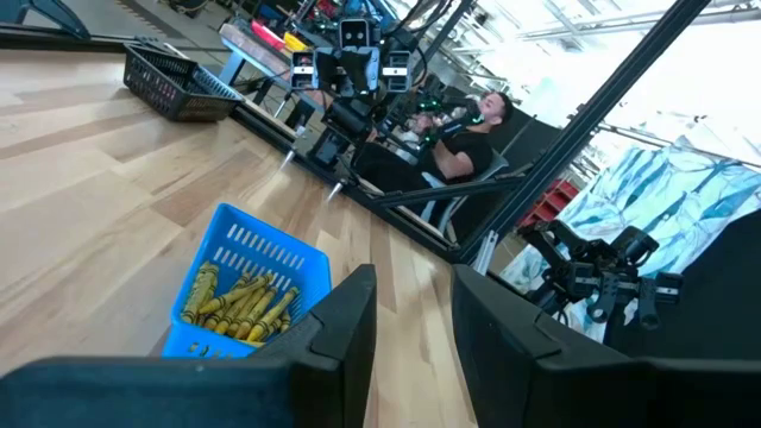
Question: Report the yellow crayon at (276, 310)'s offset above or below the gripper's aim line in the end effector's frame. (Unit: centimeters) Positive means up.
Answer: -13.8

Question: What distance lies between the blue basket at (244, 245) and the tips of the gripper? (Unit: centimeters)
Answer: 28.3

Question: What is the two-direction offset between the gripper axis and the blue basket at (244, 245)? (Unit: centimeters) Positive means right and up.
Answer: -13.9, -9.1

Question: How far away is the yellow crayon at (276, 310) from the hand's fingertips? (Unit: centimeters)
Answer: 26.1

